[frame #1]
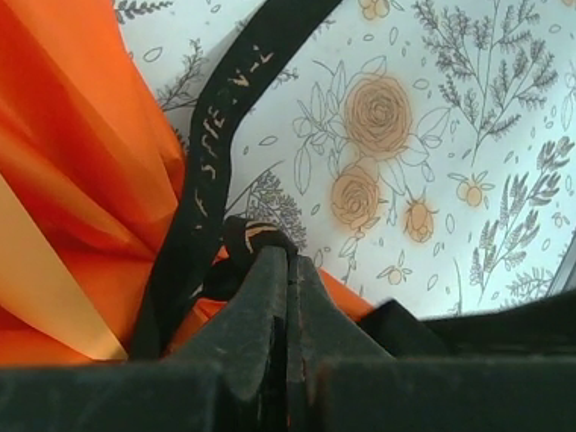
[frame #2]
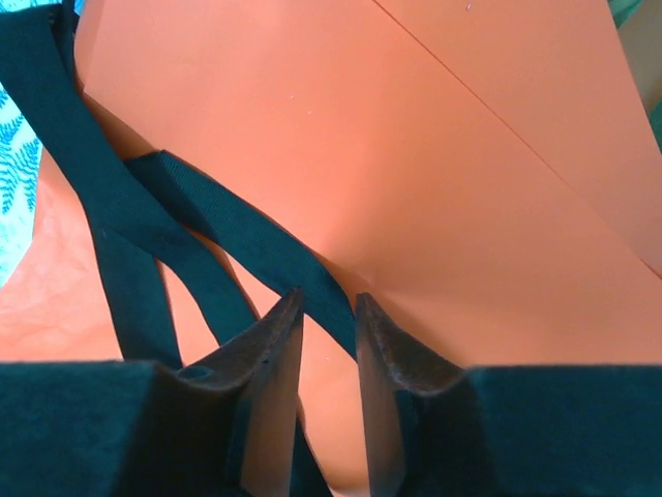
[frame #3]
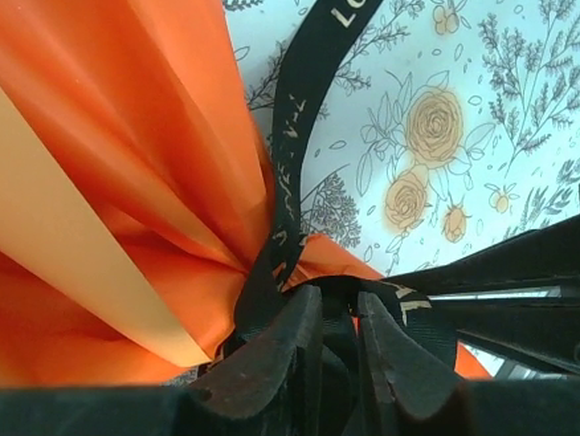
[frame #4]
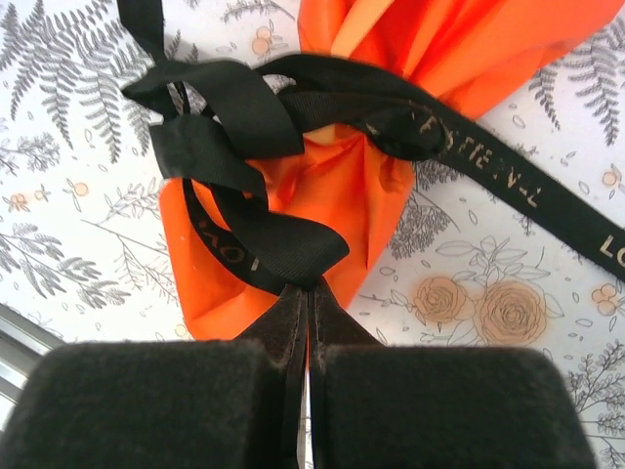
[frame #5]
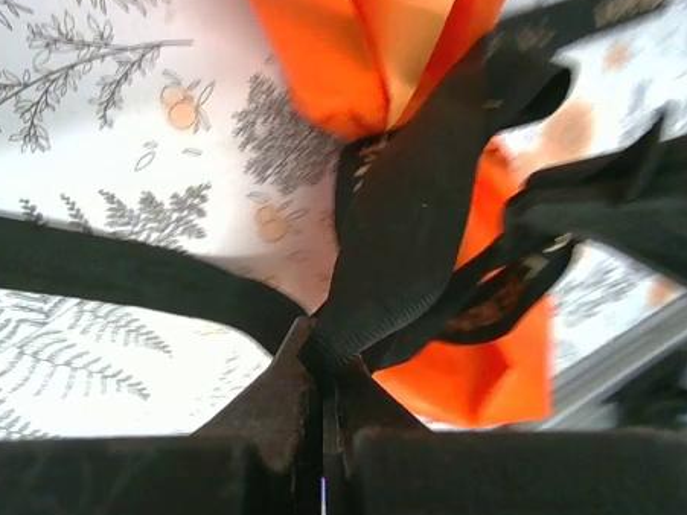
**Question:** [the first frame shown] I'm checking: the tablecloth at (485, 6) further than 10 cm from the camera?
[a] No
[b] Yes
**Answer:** b

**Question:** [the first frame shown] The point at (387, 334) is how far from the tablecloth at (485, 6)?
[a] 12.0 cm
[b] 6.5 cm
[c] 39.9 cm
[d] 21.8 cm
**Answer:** d

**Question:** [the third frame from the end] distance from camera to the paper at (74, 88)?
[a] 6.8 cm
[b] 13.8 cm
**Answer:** b

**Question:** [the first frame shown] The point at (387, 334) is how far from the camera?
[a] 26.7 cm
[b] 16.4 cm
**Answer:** b

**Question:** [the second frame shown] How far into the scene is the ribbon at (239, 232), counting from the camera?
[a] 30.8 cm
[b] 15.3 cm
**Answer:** b

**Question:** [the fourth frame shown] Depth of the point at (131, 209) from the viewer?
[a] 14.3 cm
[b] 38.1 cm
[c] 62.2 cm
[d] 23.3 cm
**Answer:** d

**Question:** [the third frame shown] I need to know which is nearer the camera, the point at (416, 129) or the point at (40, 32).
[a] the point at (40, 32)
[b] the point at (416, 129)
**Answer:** a

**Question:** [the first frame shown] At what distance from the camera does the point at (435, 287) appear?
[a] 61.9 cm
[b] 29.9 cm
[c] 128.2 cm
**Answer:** b

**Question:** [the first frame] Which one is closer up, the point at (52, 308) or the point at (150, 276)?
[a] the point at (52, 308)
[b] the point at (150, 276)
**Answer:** a

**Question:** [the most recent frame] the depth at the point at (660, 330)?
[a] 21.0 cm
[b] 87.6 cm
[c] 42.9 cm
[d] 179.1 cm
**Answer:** c

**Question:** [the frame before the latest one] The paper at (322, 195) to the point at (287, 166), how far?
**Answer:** 2.2 cm.

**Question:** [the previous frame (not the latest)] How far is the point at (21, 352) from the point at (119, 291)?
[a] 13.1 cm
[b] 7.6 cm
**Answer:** b

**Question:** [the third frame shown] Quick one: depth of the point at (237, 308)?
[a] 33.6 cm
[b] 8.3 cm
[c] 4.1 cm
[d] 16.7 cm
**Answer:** d

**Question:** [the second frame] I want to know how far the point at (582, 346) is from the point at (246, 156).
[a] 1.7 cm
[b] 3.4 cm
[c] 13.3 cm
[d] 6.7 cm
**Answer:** c

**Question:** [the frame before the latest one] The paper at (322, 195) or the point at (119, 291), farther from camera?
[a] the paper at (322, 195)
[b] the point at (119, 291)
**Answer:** b

